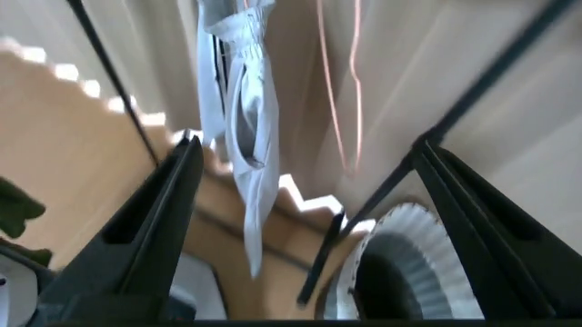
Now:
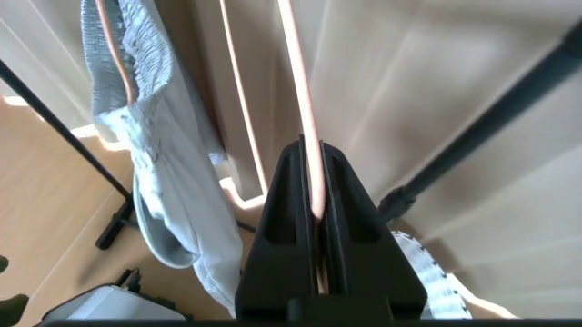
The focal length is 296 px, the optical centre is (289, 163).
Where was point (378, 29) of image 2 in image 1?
out of view
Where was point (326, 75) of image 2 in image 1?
[366, 42]
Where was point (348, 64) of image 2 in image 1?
[387, 30]
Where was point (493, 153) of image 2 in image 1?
[508, 117]
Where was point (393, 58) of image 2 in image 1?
[427, 25]
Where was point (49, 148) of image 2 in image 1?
[84, 122]
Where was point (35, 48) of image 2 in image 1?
[99, 17]
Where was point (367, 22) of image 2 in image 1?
out of view
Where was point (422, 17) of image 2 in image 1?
out of view
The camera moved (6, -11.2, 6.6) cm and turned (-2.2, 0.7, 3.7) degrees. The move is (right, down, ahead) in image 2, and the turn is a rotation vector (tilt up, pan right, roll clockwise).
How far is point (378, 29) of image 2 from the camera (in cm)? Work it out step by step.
Match in image 1: out of view, so can't triangulate
Depth by eye ~ 36.9 cm
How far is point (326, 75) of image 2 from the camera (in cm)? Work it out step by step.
Match in image 1: (366, 42)
Lens distortion: small
Without the rotation = (366, 42) rotated by (2.2, -0.7, -3.7) degrees = (355, 24)
Parallax in y = 24 - 75 = -51 px
Pixels from centre = 24 - 163 = -139 px
Depth = (focal length * move down - pixels from centre * move ahead) / parallax = (296 * (-11.2) - (-139) * 6.6) / (-51) = (-3315.2 - (-917.4)) / (-51) = -2397.8 / (-51) = 47.0 cm
